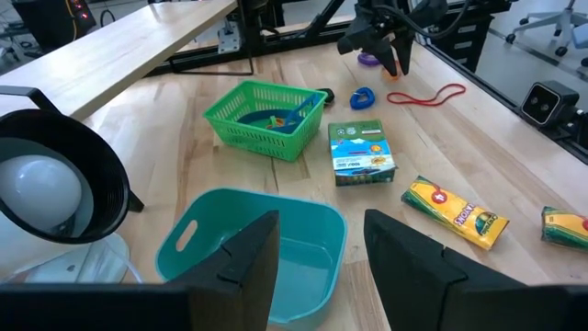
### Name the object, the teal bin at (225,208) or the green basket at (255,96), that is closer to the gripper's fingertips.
teal bin

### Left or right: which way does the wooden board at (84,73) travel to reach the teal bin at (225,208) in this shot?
right

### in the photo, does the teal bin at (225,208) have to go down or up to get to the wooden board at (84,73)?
up

